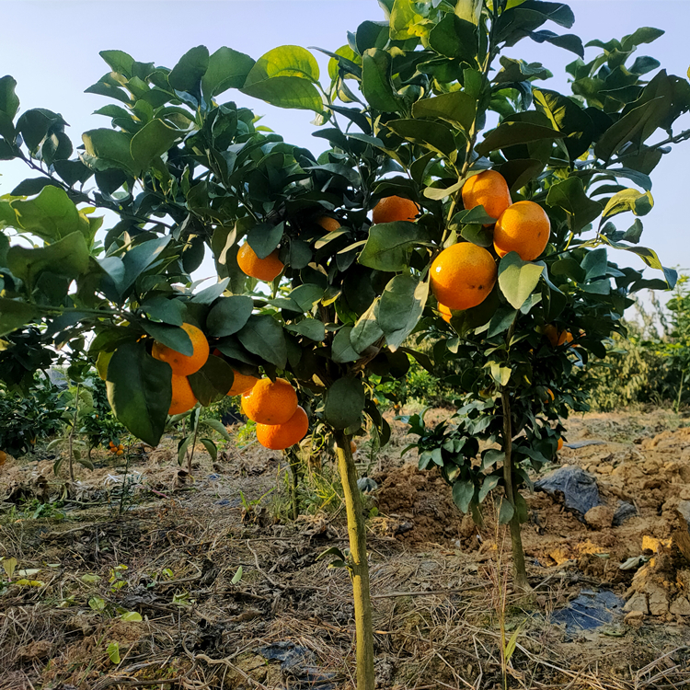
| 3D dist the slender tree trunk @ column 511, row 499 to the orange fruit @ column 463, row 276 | 1080 mm. |
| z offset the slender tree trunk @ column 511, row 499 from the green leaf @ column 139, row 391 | 933 mm. |
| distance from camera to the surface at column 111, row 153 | 789 mm. |
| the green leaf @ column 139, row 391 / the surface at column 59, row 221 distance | 187 mm. |
